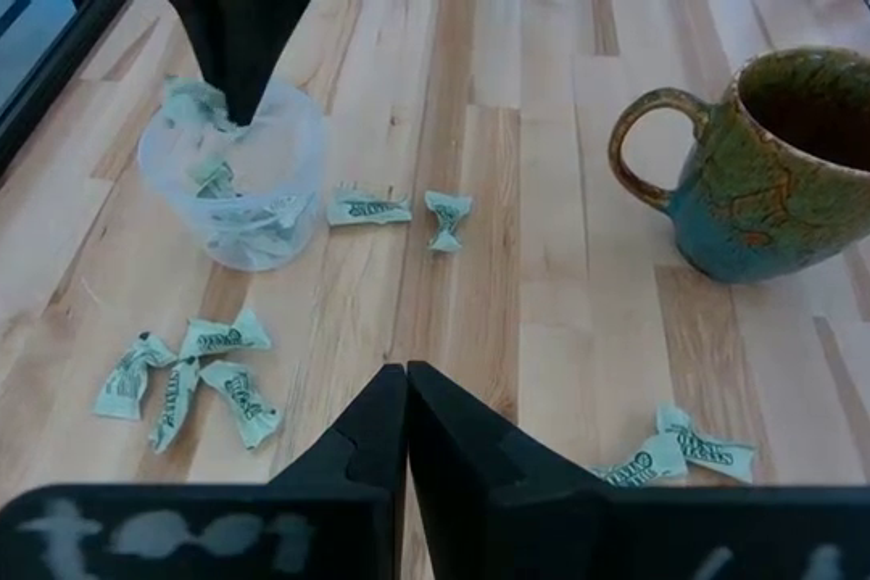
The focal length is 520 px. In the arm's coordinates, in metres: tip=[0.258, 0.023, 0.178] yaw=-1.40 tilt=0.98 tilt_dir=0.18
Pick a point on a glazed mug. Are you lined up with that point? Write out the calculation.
Glazed mug: pixel (762, 153)
Where the gripper would land, going straight down: (391, 551)
Error right in the image ≈ 0.183 m
Error up in the image ≈ 0.155 m
Image right, in the arm's axes = (cos(yaw), sin(yaw)) = (cos(-1.40), sin(-1.40)) = (0.170, -0.985)
Image up, in the arm's axes = (-sin(yaw), cos(yaw)) = (0.985, 0.170)
Move = error right × image right + error up × image up = 0.183 × (0.170, -0.985) + 0.155 × (0.985, 0.170) = (0.184, -0.154) m
New position = tip + move = (0.258, 0.023) + (0.184, -0.154) = (0.442, -0.131) m
Distance to move = √(0.184² + (-0.154)²) = 0.240 m
Lined up (within 0.02 m)? 0.240 ≥ 0.02, so no
